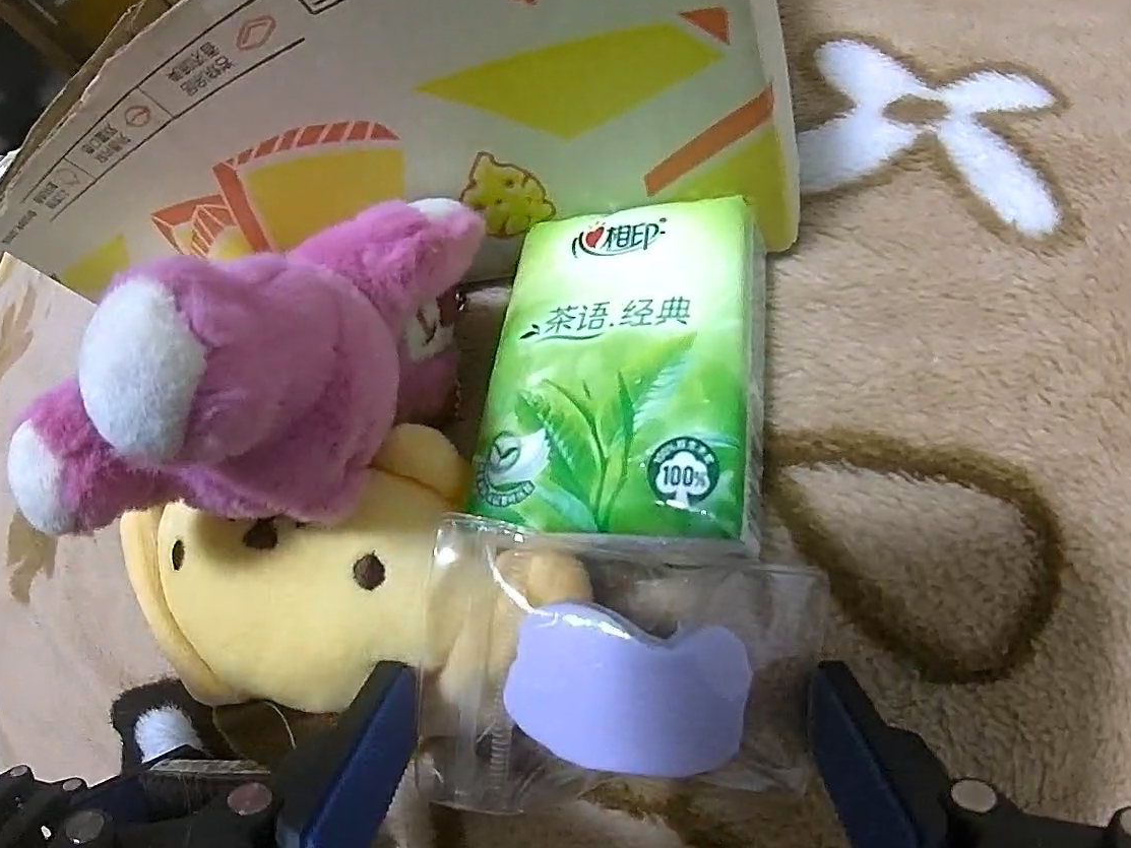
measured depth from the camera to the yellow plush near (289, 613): 107 millimeters
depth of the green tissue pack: 106 millimeters
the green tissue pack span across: 51 millimeters
